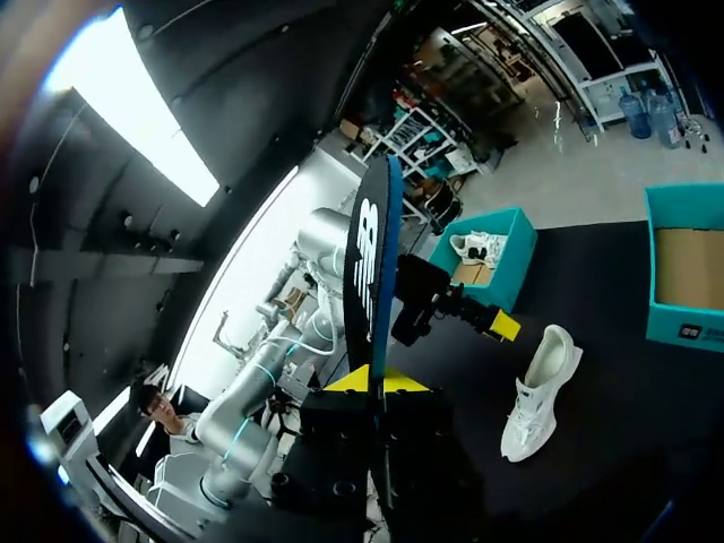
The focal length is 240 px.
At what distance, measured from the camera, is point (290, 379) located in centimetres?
207.0

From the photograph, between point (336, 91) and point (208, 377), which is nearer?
point (336, 91)

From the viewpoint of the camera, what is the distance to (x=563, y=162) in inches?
65.24

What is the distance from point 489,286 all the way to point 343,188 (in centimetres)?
474.8

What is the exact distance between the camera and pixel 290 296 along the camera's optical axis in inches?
174.18

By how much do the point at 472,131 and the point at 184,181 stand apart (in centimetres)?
345.3

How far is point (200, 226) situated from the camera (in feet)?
12.078

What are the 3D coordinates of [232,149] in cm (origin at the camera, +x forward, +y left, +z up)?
(303.2, 244.7, 217.5)

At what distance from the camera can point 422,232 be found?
1562 millimetres

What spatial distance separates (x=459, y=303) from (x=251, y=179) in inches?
203.01

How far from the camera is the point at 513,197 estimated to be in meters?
2.180

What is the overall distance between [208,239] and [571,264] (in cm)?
532.0

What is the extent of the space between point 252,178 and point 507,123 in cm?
519.1

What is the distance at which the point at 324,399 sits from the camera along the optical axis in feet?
0.257

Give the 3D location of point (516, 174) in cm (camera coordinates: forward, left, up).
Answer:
(232.6, -168.3, 125.9)

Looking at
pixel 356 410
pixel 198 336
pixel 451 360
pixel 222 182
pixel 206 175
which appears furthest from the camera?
pixel 198 336

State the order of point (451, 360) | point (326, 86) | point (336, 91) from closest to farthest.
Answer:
1. point (451, 360)
2. point (326, 86)
3. point (336, 91)

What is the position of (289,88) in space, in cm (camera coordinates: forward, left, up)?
(291.0, 152.3, 327.2)

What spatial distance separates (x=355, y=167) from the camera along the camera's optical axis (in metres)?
4.800

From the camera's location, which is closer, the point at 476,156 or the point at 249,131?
the point at 476,156

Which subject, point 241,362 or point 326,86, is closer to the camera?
point 241,362

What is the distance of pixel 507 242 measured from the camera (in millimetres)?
584

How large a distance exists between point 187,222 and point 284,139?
2.698 m
